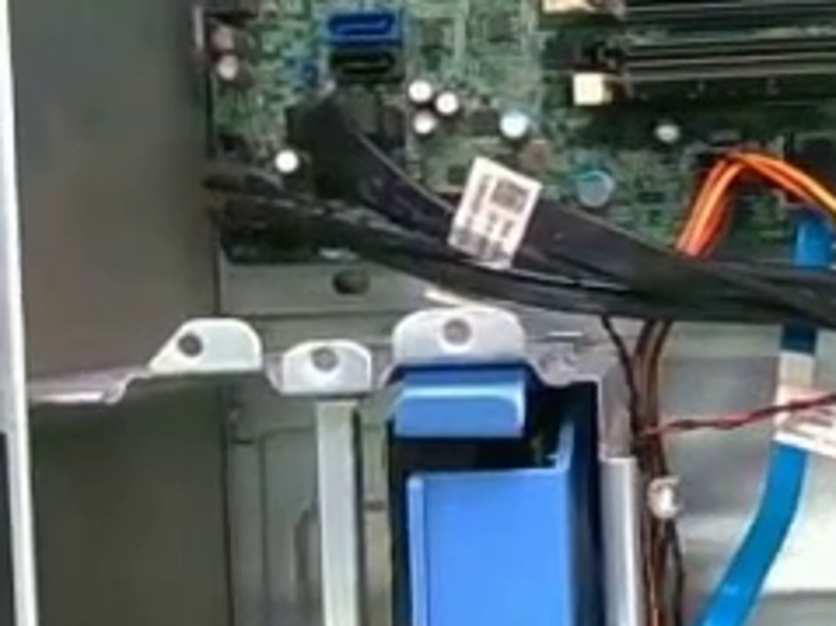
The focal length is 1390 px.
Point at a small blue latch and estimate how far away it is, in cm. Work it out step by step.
Location: (498, 536)
Edges: (404, 517), (589, 517)
Size in pixels = 589 - 404 = 185 px
Physical size ≈ 2.5 cm
Depth = focal length * physical size / size in pixels = 1390 * 2.5 / 185 = 18.8 cm
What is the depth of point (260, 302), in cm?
33.9
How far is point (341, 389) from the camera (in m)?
0.186
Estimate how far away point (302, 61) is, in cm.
32.6
